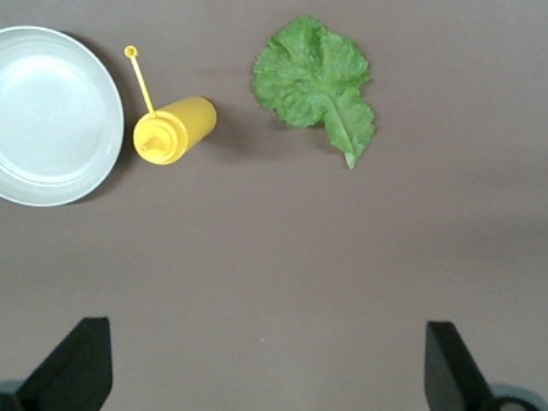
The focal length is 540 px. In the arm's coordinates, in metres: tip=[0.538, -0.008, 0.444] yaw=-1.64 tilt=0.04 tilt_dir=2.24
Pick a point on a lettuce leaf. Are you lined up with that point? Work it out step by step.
Lettuce leaf: pixel (310, 72)
Going straight down, the gripper lands at: (306, 135)
Error right in the image ≈ 0.004 m
Error up in the image ≈ 0.070 m
Image right, in the arm's axes = (cos(yaw), sin(yaw)) = (cos(-1.64), sin(-1.64)) = (-0.069, -0.998)
Image up, in the arm's axes = (-sin(yaw), cos(yaw)) = (0.998, -0.069)
Move = error right × image right + error up × image up = 0.004 × (-0.069, -0.998) + 0.070 × (0.998, -0.069) = (0.070, -0.009) m
New position = tip + move = (0.538, -0.008) + (0.070, -0.009) = (0.608, -0.017) m
Distance to move = √(0.070² + (-0.009)²) = 0.071 m
Lined up (within 0.02 m)? 0.071 ≥ 0.02, so no
